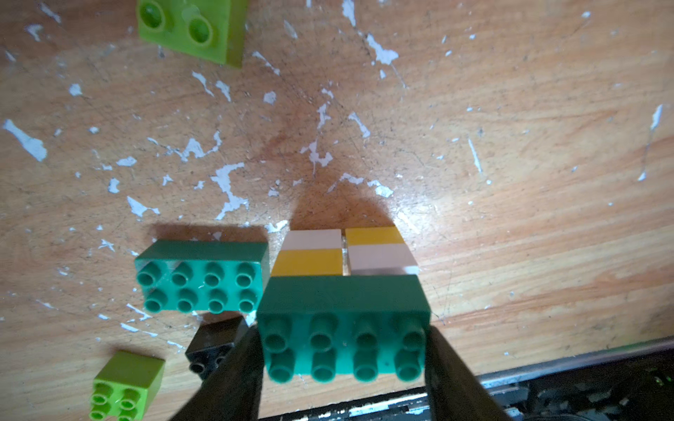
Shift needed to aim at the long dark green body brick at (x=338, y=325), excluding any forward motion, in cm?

0.1 to the left and 1.3 up

